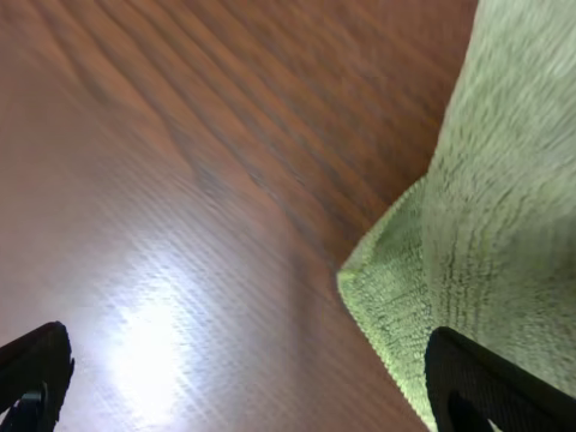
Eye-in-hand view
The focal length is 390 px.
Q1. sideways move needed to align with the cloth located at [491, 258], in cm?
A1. Best guess: 9.9 centimeters right.

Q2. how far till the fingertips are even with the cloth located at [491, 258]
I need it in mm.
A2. 62 millimeters in the pointing direction.

